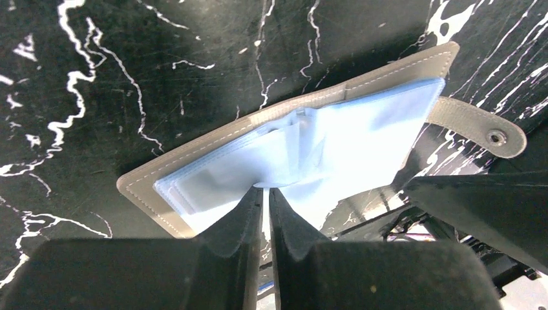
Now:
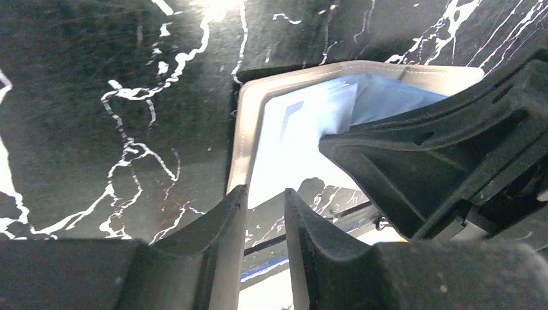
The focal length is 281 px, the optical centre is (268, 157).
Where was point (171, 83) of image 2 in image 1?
[55, 153]
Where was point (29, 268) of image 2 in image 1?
on the gripper
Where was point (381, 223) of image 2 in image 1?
[391, 235]
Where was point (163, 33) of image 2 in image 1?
[14, 105]
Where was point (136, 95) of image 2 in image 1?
[8, 171]
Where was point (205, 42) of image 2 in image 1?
[82, 106]
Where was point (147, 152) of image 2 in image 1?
[57, 220]
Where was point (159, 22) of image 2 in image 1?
[2, 93]
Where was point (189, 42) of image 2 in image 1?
[57, 110]
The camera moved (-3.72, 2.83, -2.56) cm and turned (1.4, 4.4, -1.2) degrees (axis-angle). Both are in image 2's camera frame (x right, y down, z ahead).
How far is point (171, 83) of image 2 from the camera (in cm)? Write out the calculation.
Match in image 1: (55, 153)
Lens distortion: small
Without the rotation = (55, 153) rotated by (-1.4, -4.4, 1.2) degrees = (19, 155)
Disparity in x = 19 - 171 = -152 px
Pixels from centre = 19 - 268 = -249 px
Depth = (focal length × move right - pixels from centre × move ahead) / disparity = (281 × (-3.72) - (-249) × (-2.56)) / (-152) = (-1045.32 - 637.44) / (-152) = -1682.76 / (-152) = 11.1 cm
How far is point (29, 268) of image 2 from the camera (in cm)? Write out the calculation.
Match in image 1: it moves with the camera, so can't triangulate
Estimated depth ≈ 3.1 cm
